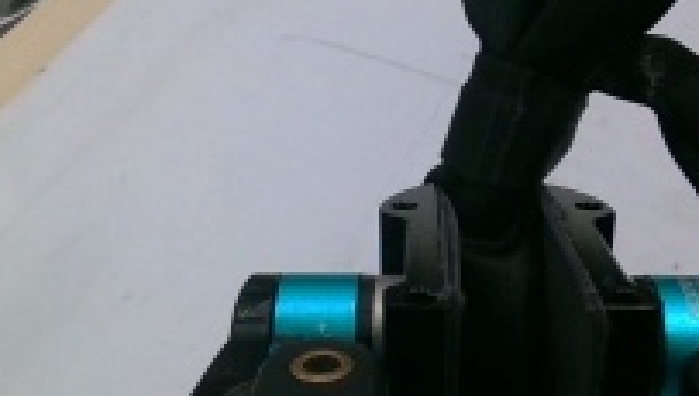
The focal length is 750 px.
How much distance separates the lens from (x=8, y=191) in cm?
35.8

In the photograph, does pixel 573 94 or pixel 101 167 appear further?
pixel 101 167

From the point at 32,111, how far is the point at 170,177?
94 millimetres

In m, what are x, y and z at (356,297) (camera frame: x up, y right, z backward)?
(-0.011, 0.001, -0.086)

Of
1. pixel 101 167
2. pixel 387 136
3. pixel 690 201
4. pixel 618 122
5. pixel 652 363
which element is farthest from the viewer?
pixel 101 167

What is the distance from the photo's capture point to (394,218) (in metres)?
0.09

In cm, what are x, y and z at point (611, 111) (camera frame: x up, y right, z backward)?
(3.7, 11.2, -31.2)

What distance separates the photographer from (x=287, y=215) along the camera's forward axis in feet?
1.04

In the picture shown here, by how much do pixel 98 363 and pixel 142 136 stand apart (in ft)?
0.37

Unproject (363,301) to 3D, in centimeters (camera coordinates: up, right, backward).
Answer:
(-1.2, 0.2, -8.6)

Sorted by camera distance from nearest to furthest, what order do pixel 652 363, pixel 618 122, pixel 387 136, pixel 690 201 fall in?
1. pixel 652 363
2. pixel 690 201
3. pixel 618 122
4. pixel 387 136

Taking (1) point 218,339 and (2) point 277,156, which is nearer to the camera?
(1) point 218,339

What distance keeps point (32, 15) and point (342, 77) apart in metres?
0.22

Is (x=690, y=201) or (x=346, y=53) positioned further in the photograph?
(x=346, y=53)

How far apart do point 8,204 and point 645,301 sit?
1.093ft

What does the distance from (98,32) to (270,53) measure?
0.10 metres

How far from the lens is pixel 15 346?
308 mm

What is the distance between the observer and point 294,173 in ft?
1.08

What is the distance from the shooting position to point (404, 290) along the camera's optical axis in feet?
0.27

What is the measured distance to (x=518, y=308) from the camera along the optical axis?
0.09 metres

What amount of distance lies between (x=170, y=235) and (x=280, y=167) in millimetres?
55

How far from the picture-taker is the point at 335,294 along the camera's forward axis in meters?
0.09

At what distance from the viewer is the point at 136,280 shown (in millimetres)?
314
